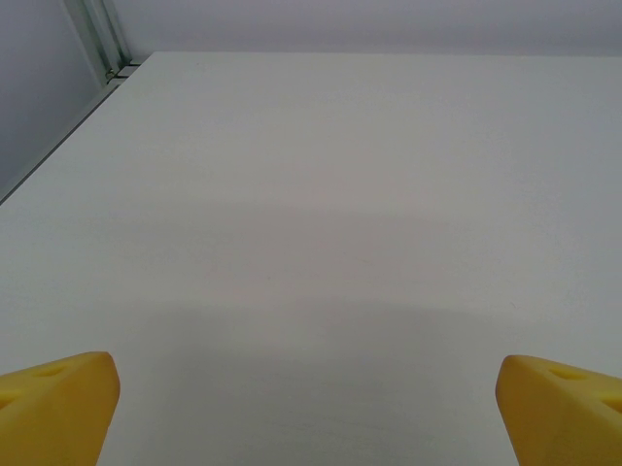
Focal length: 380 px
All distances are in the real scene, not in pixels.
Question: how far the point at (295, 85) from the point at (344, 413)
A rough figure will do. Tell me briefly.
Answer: About 30 cm.

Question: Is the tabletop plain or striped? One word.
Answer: Plain

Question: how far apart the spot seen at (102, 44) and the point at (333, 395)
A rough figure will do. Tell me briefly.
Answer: Roughly 44 cm.

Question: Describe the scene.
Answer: A pale, empty tabletop fills most of the view, with light grey surfaces along its left and far edges. Two yellow gripper fingers reach in from the lower left and lower right corners. A small dark item or gap shows at the table's far left corner.

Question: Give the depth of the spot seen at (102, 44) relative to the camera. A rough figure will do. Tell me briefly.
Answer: 42 cm.

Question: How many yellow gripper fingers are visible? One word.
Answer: Two

